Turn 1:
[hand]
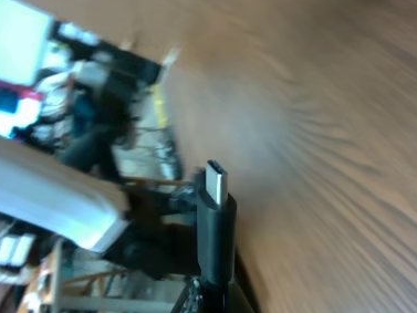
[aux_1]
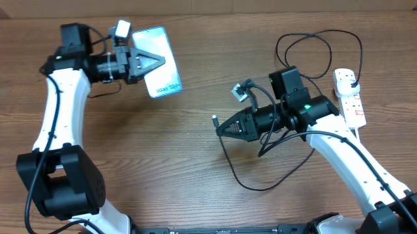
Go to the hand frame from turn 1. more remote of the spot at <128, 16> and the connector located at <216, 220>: spot at <128, 16>
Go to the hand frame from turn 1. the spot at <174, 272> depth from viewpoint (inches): 16.6
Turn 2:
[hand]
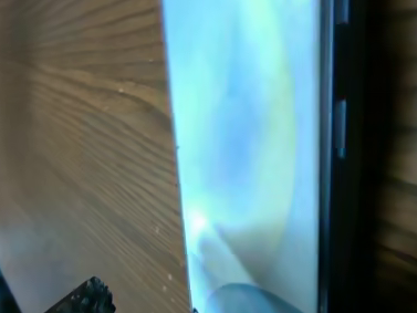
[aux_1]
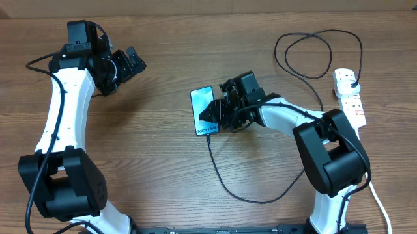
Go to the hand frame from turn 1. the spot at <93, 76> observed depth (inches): 131.4
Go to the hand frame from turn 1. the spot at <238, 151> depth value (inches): 20.3
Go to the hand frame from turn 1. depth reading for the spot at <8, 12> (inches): 123.3
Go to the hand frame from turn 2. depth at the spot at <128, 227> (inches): 7.4
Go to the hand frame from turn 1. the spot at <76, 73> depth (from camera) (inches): 129.9
